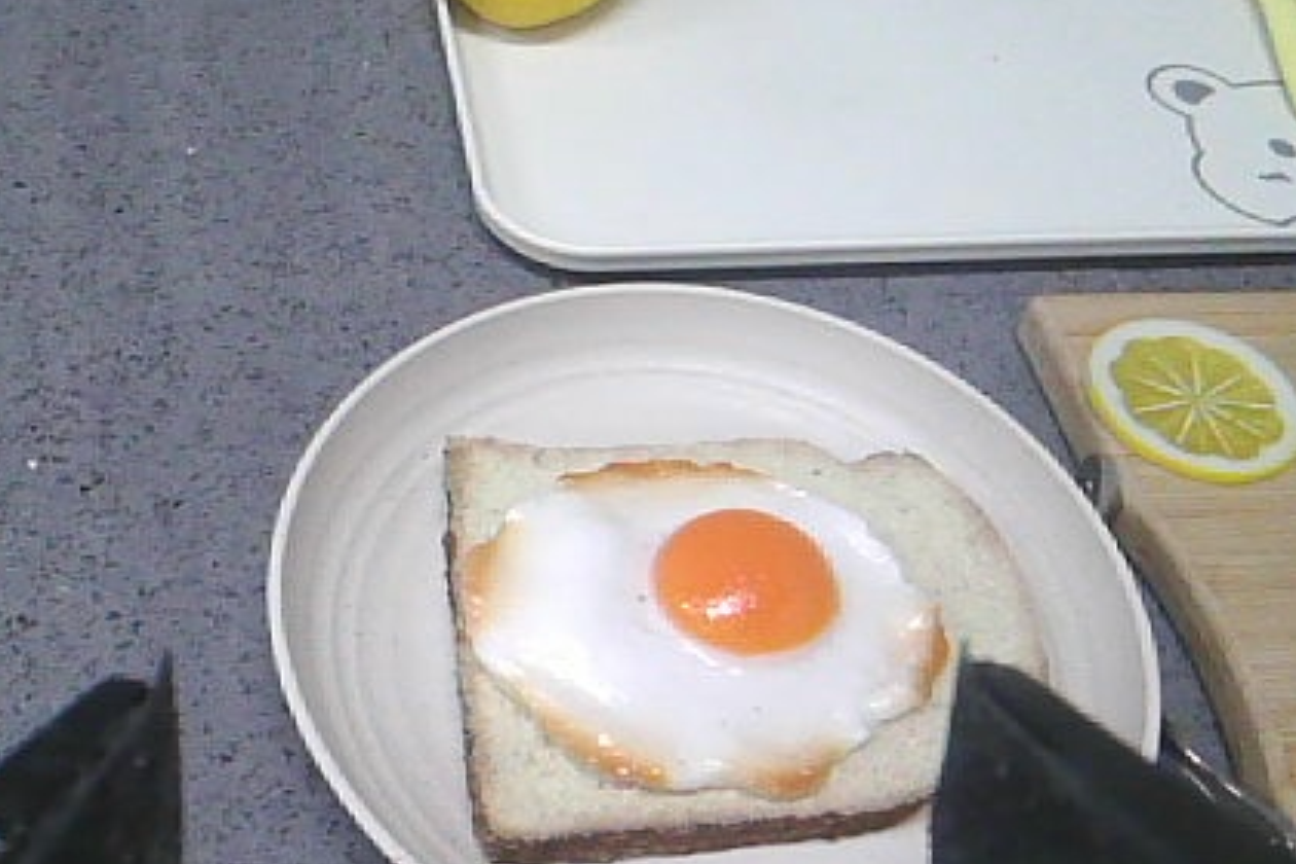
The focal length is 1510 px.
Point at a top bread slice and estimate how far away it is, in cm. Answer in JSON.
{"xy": [544, 810], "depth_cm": 30.6}
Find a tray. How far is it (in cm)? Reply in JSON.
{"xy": [914, 50], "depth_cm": 55.2}
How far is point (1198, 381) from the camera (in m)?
0.41
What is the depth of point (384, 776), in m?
0.32
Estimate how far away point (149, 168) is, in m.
0.46
